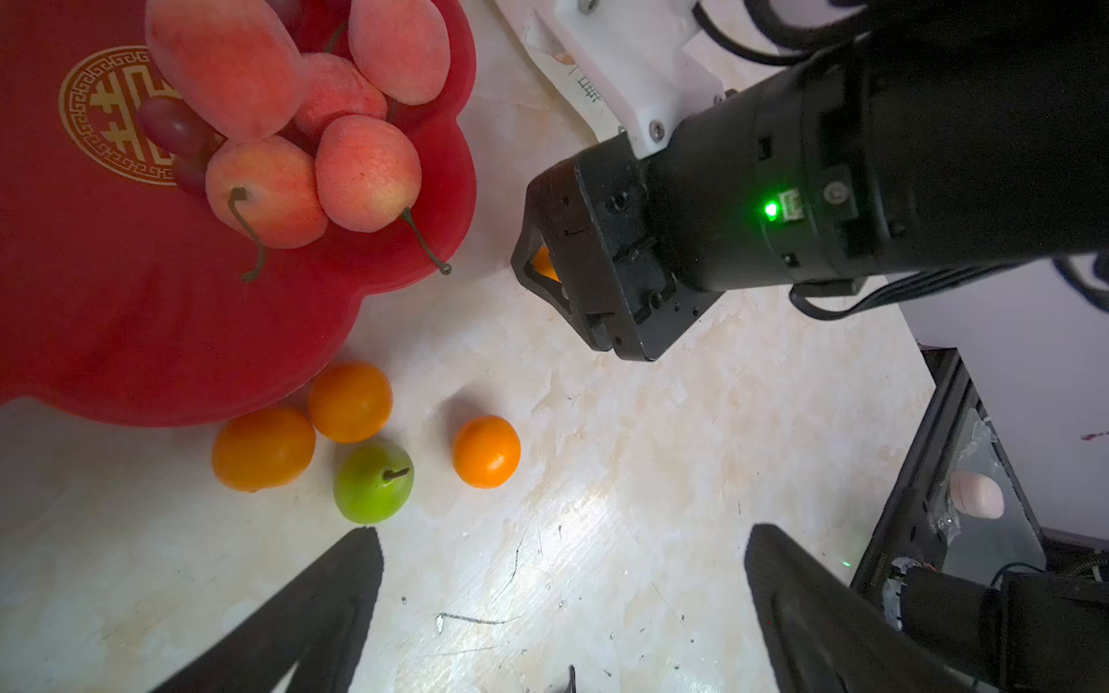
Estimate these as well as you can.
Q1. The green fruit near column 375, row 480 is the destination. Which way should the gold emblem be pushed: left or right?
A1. Right.

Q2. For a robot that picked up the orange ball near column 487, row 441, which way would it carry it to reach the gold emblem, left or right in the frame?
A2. Left.

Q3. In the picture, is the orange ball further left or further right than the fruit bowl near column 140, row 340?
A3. Right.

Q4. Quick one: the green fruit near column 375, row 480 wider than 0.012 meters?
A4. Yes.

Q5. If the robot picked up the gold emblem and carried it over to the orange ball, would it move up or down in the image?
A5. Down.

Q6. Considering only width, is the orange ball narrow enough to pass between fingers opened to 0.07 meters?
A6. Yes.

